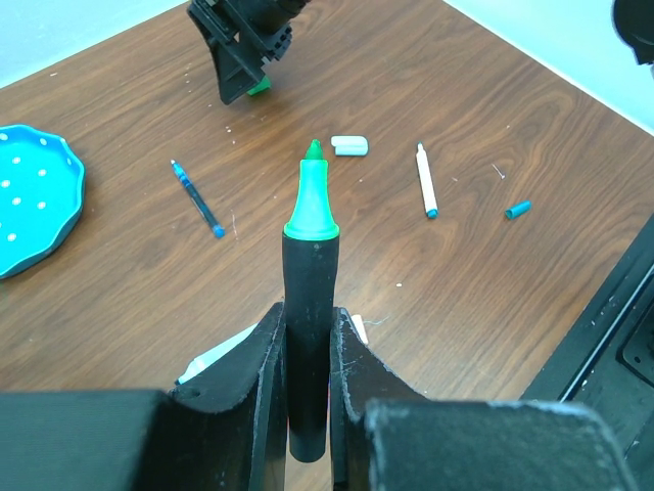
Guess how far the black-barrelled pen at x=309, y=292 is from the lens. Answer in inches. 4.4 in.
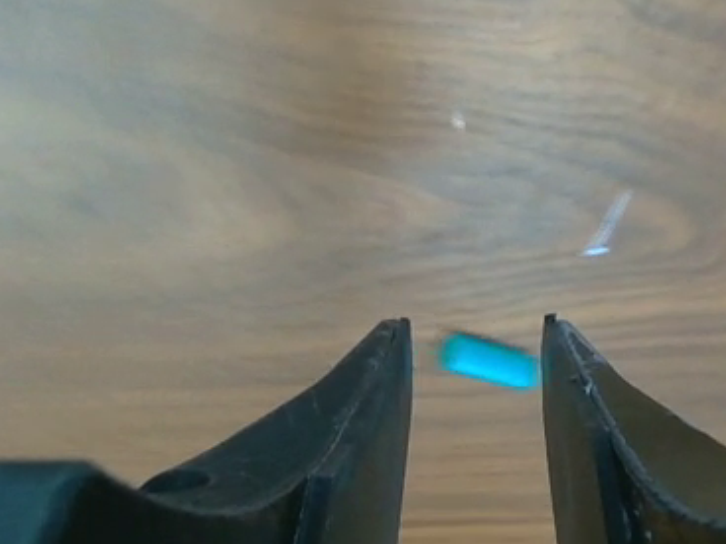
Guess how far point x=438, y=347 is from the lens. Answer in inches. 10.2 in.
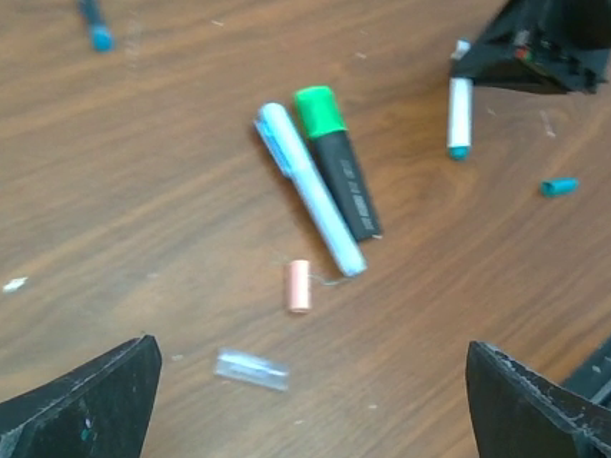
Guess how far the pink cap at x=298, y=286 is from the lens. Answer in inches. 13.1 in.
